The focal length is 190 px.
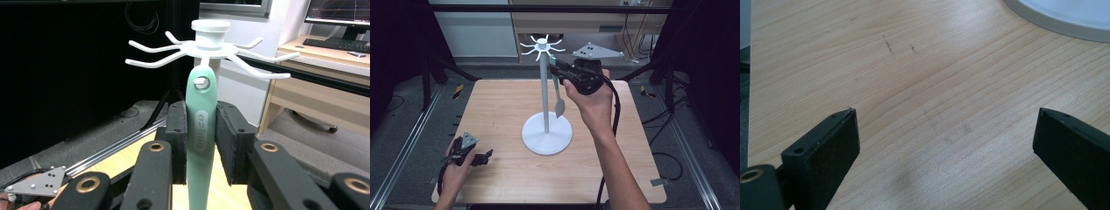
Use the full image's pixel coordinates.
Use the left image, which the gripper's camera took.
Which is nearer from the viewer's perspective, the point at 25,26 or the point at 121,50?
the point at 25,26

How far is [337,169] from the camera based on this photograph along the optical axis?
131.7 centimetres

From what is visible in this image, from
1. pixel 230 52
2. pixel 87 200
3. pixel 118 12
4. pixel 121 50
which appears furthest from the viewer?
pixel 121 50

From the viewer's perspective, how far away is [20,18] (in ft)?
3.130

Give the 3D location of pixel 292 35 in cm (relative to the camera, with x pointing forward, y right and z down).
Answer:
(138.8, 79.5, -51.6)

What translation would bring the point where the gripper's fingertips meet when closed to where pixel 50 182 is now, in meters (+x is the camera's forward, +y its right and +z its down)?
(0.222, -0.246, 0.129)

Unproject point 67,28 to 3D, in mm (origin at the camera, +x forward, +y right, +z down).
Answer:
(1123, -697, -460)

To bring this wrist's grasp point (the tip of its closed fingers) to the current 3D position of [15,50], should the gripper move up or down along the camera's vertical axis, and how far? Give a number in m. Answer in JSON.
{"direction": "up", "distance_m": 0.296}

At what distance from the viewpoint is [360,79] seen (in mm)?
1036

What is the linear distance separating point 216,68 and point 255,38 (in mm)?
1395

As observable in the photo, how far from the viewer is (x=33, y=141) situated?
1.216m

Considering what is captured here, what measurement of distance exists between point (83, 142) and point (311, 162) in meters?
1.741

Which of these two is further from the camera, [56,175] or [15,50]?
[15,50]

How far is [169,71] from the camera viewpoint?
5.255 feet

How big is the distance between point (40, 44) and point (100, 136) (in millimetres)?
802

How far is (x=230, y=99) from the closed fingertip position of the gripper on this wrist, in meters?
1.630

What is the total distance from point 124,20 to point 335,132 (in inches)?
78.56

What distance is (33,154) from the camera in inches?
48.98

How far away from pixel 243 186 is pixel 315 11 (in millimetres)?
1481

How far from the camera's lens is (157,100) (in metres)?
2.063

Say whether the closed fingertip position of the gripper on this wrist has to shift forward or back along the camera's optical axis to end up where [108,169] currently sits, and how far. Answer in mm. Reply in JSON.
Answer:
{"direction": "forward", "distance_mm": 437}

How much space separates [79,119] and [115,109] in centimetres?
30.1

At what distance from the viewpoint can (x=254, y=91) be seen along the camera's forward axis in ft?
4.923

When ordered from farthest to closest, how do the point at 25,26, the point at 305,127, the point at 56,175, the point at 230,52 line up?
the point at 305,127 → the point at 25,26 → the point at 56,175 → the point at 230,52

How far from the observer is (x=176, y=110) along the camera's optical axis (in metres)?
0.096

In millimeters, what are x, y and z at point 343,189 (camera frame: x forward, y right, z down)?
(53, 45, 23)
